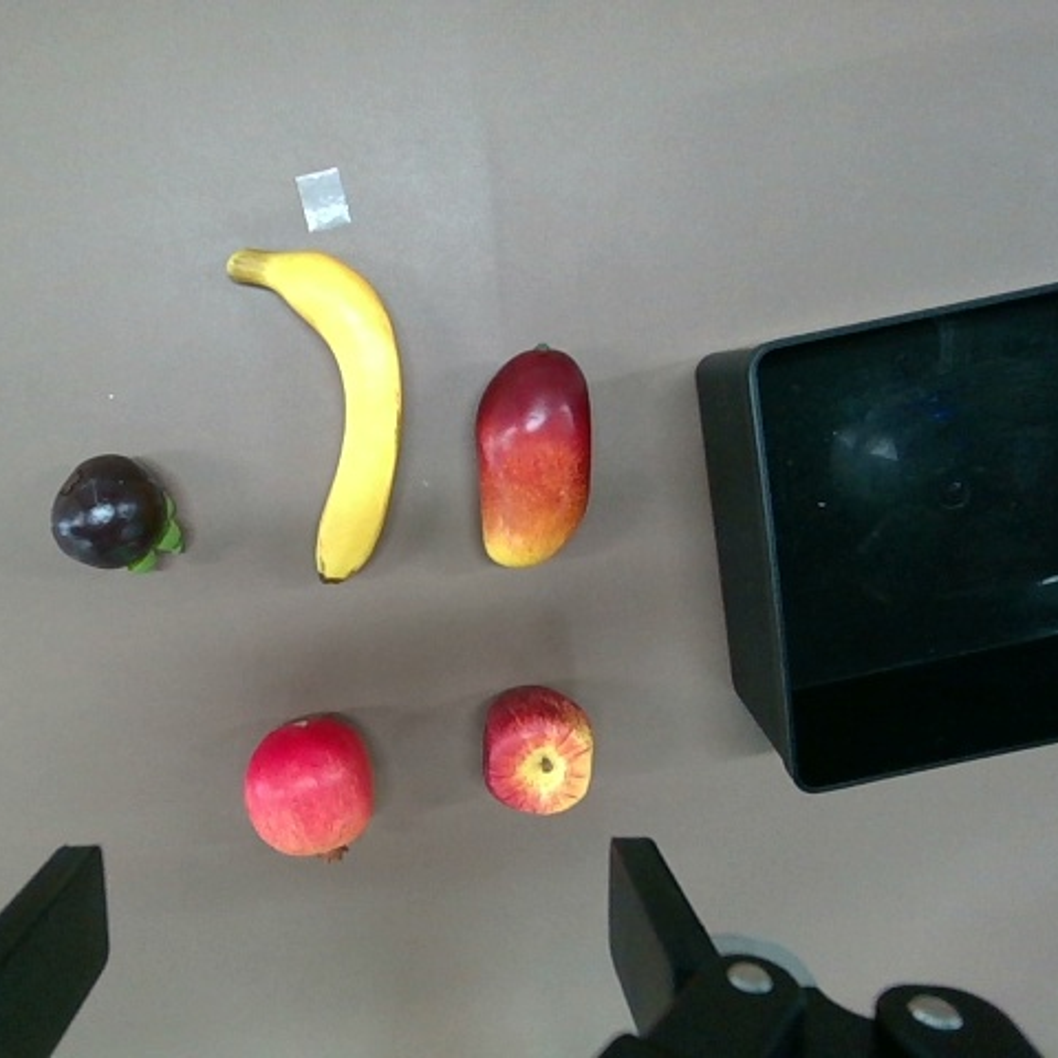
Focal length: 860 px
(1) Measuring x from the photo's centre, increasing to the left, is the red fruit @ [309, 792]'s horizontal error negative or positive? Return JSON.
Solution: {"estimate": "positive"}
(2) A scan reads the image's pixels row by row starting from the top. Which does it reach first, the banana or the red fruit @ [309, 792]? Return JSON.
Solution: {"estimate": "the banana"}
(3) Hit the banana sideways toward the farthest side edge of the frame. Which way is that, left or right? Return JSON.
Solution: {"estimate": "right"}
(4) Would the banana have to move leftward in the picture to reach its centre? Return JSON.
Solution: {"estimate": "no"}
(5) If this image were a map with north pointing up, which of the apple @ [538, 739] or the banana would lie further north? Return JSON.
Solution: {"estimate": "the banana"}
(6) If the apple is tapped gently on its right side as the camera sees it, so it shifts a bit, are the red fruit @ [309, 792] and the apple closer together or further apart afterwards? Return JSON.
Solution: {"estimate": "closer together"}
